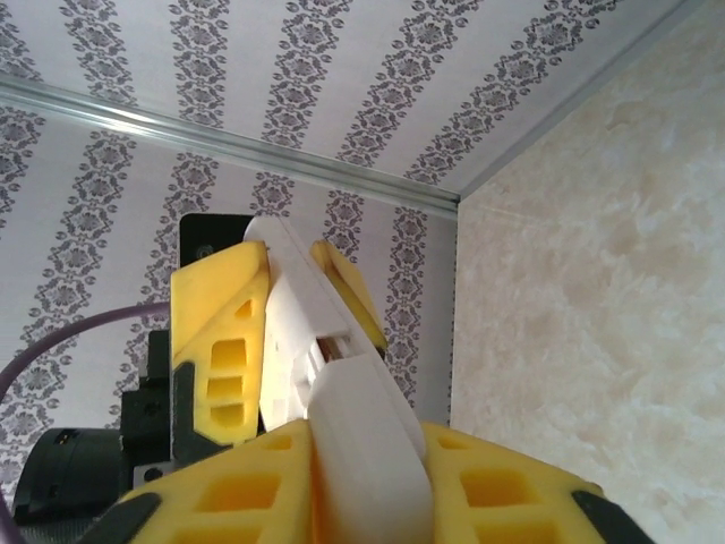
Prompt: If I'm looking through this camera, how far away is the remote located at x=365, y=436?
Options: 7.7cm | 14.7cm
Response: 7.7cm

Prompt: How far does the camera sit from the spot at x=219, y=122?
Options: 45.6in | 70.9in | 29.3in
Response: 29.3in

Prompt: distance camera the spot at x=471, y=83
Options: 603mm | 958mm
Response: 603mm

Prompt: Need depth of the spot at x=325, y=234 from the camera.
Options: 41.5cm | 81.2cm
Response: 81.2cm

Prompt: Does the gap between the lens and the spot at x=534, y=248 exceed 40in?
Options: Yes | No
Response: No

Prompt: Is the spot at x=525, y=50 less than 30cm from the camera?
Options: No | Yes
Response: No

